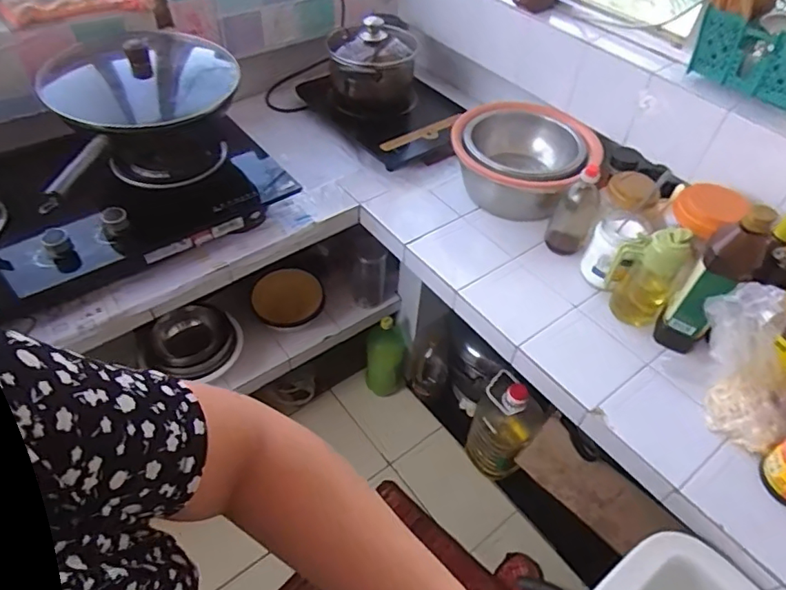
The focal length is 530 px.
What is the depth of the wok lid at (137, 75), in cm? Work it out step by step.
Edges: (36, 95), (240, 66)
True size ≈ 37.1 cm
Size in pixels = √((240 - 36)² + (95 - 66)²) = 206 px
Depth = focal length · true size / size in pixels = 530 · 37.1 / 206 = 95.5 cm
